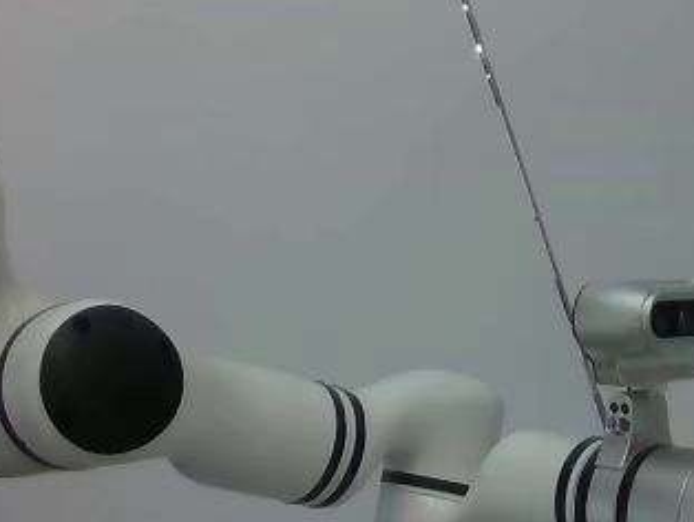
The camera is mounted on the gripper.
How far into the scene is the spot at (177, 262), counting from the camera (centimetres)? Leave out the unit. 90.7
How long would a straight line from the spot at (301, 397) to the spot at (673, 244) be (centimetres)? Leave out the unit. 40.3
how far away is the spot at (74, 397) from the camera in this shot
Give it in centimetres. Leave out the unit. 54.5
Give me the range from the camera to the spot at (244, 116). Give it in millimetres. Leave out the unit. 912
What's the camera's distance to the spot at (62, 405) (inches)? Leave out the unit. 21.4
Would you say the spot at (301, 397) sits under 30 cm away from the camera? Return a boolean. false
